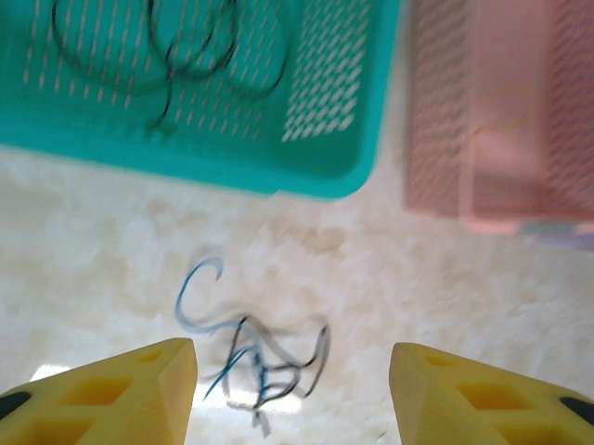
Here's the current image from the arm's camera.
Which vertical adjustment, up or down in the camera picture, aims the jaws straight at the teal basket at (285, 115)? up
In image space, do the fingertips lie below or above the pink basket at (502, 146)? below
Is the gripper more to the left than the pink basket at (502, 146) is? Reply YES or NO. YES
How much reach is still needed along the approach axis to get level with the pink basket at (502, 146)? 337 millimetres
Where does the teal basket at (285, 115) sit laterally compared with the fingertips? left 7 millimetres
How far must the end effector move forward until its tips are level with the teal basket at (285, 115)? 238 millimetres
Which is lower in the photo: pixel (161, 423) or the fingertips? pixel (161, 423)
